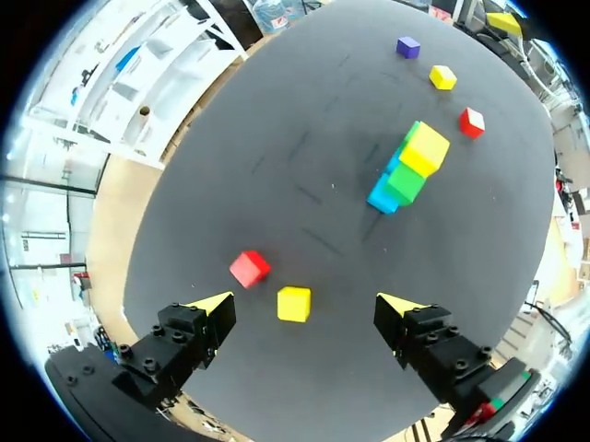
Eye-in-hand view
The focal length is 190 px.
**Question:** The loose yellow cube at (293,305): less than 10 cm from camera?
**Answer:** no

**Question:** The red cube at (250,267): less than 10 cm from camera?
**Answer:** no

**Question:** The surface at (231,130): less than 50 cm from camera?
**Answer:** yes

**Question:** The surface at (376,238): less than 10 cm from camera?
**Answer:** no

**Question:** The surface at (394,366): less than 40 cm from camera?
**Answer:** yes

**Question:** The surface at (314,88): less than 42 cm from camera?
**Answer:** yes

